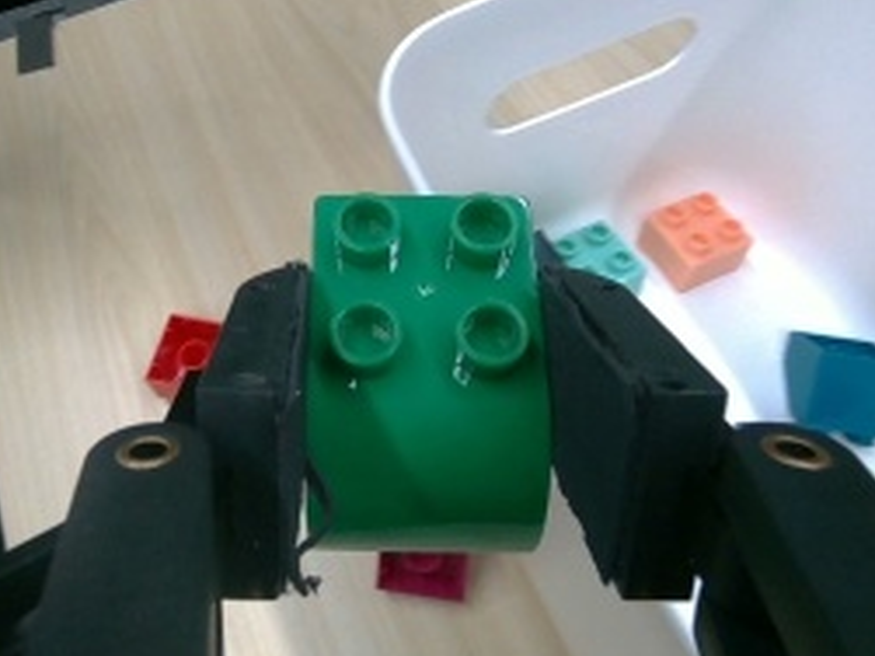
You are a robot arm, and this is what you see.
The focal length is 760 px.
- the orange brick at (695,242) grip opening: 3.6 cm
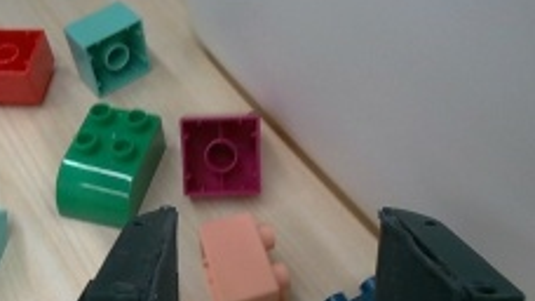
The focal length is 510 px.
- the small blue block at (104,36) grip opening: 3.4 cm
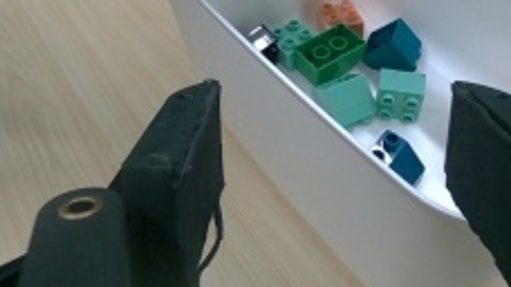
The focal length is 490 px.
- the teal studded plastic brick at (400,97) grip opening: 2.9 cm
